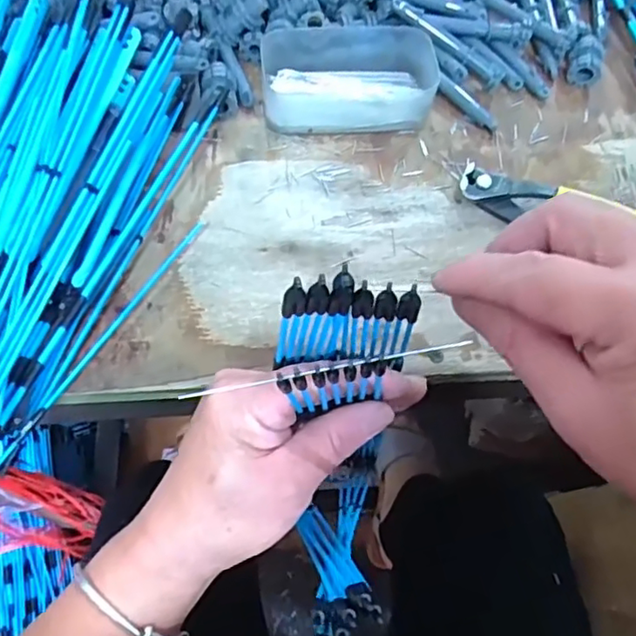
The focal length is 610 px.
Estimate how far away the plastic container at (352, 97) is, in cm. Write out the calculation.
Edge pixels: (262, 82), (439, 76)
True size ~ 12.5 cm
Size in pixels = sqrt((439 - 262)**2 + (82 - 76)**2) = 177 px
Distance from the camera = focal length * true size / size in pixels = 610 * 12.5 / 177 = 43.1 cm
